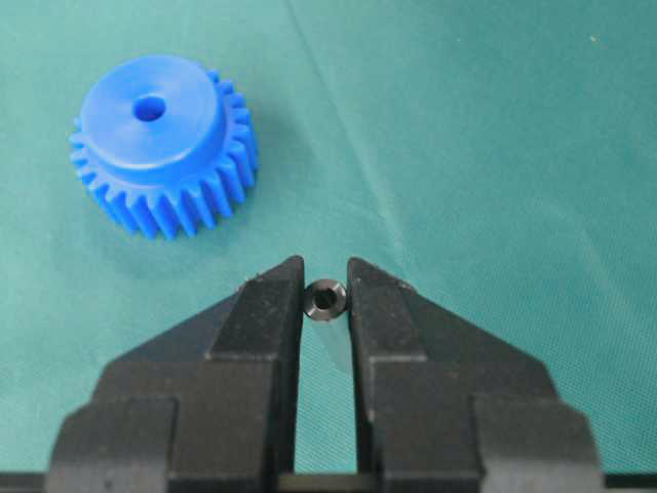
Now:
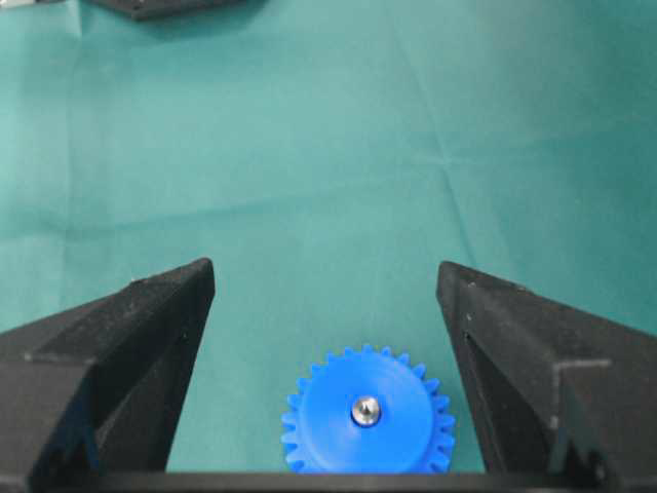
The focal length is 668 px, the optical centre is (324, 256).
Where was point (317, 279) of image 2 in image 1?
[121, 27]
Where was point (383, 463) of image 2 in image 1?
[170, 148]
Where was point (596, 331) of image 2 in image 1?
on the gripper
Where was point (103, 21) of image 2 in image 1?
out of view
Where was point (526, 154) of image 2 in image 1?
out of view
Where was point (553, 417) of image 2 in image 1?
on the gripper
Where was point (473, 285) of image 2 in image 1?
on the gripper
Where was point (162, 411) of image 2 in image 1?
on the gripper
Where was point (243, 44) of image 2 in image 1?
out of view
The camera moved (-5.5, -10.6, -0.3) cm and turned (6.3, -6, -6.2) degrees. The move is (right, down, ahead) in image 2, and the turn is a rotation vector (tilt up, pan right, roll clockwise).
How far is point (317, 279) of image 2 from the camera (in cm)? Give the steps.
Match in image 1: (121, 27)
Lens distortion: small
With the camera's turn undone = (121, 27) rotated by (-6.3, 6, 6.2) degrees = (221, 95)
Shift in y = 95 - 279 = -184 px
Pixels from centre = 95 - 256 = -161 px
Depth = (focal length * move down - pixels from centre * move ahead) / shift = (668 * (-10.6) - (-161) * (-0.3)) / (-184) = (-7080.8 - 48.3) / (-184) = -7129.1 / (-184) = 38.7 cm
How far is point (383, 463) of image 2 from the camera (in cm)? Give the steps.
Match in image 1: (170, 148)
Lens distortion: small
With the camera's turn undone = (170, 148) rotated by (-6.3, 6, 6.2) degrees = (252, 212)
Shift in y = 212 - 463 = -251 px
Pixels from centre = 212 - 256 = -44 px
Depth = (focal length * move down - pixels from centre * move ahead) / shift = (668 * (-10.6) - (-44) * (-0.3)) / (-251) = (-7080.8 - 13.2) / (-251) = -7094 / (-251) = 28.3 cm
